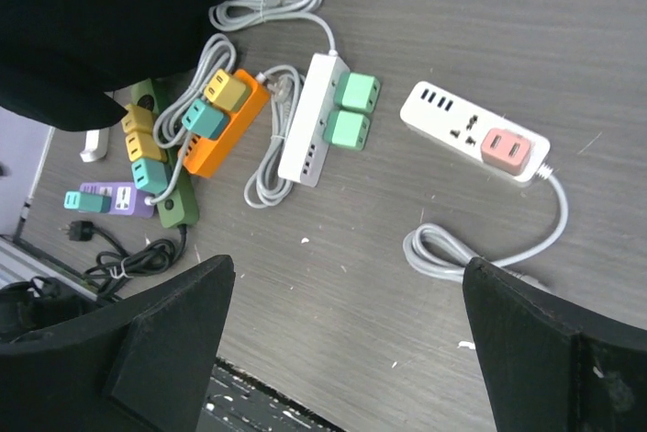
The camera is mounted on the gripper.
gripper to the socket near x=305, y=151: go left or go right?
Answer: left
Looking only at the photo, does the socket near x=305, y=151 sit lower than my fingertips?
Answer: no
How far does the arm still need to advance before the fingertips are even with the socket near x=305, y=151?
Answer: about 27.6 centimeters
